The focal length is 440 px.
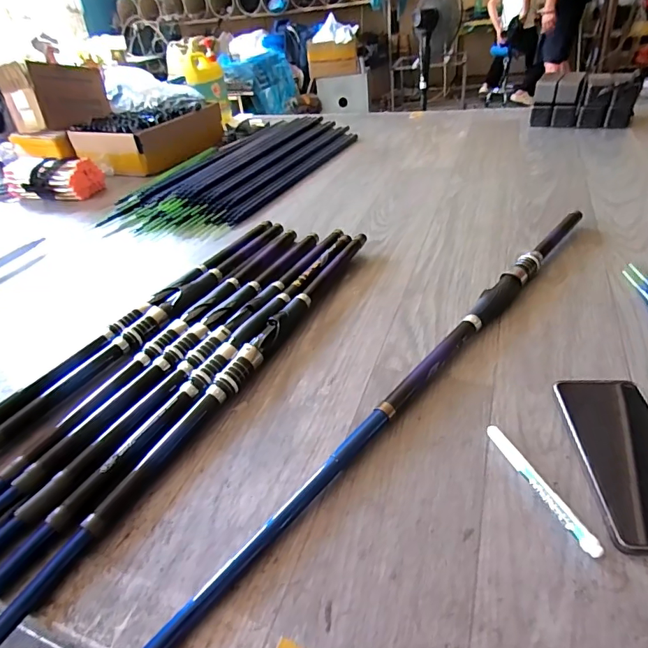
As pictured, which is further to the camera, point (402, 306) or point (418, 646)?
point (402, 306)

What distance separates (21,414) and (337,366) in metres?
0.34

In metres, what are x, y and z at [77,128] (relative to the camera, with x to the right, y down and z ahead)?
(-0.659, -0.523, 1.175)

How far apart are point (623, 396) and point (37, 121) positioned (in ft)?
4.77

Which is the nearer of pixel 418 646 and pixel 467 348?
pixel 418 646

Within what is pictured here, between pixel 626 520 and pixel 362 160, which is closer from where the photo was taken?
pixel 626 520

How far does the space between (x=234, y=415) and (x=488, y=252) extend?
44.8cm

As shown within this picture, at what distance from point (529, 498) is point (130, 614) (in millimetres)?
312

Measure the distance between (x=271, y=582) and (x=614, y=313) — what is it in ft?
1.56

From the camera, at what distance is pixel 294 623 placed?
0.30m

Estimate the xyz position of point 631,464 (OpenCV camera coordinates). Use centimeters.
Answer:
(24.5, 11.1, 34.9)

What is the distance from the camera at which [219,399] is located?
45.6 cm

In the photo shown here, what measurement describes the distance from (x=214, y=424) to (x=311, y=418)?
0.331ft

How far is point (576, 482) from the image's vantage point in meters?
0.36

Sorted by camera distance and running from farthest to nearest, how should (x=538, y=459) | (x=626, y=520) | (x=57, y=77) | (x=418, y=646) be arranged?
(x=57, y=77), (x=538, y=459), (x=626, y=520), (x=418, y=646)

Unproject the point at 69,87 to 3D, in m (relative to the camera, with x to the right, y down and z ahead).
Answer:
(-0.704, -0.654, 1.214)

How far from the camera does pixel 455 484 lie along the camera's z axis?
362 mm

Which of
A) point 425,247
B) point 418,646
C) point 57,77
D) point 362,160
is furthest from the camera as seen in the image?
point 57,77

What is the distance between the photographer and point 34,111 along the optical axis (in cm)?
117.6

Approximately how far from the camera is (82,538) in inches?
13.82

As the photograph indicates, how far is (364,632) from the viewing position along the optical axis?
28.9cm

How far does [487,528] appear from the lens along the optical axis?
0.33 m

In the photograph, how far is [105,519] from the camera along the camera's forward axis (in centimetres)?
36.3
